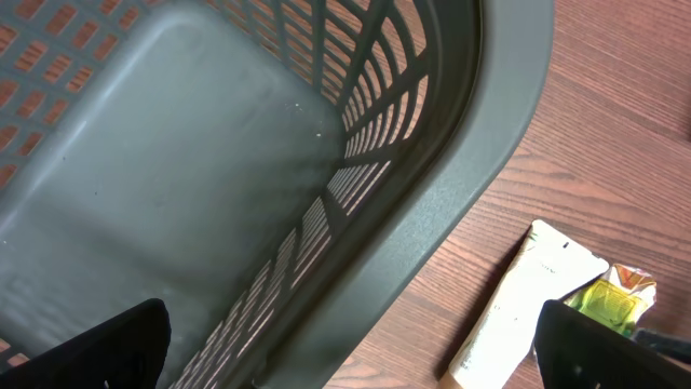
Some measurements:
How far does the hand have to reach forward to get level with the tea packet at (620, 303)? [cm]
Answer: roughly 20.2 cm
Does the TCP fall short of the white tube at (518, 303) after 40 cm along its heading? Reply YES or NO.
Answer: NO
Left of the end effector or right of it, where's the tea packet at (620, 303)?
Answer: right
How big is the sideways gap from the hand to the white tube at (518, 303), and which way? [cm]
Answer: 17.8 cm to the right
